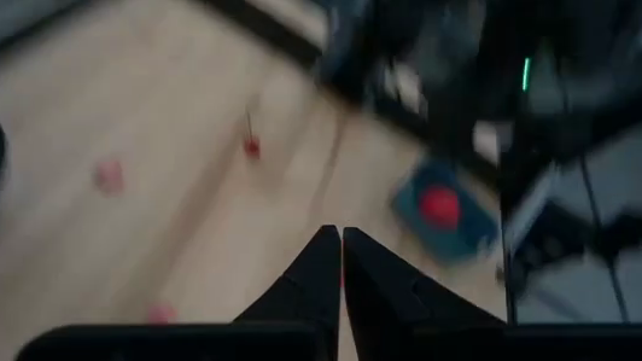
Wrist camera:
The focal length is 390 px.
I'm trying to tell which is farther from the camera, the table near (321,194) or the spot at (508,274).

That's the spot at (508,274).

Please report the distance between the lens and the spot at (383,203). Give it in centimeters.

Its depth is about 58 centimeters.

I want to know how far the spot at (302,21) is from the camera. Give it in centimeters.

74 centimeters or so.

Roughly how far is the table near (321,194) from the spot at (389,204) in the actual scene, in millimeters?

Roughly 115 millimeters in a straight line.

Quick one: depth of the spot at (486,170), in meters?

I'd estimate 0.74 meters.

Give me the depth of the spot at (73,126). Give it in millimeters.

Roughly 413 millimeters from the viewpoint.

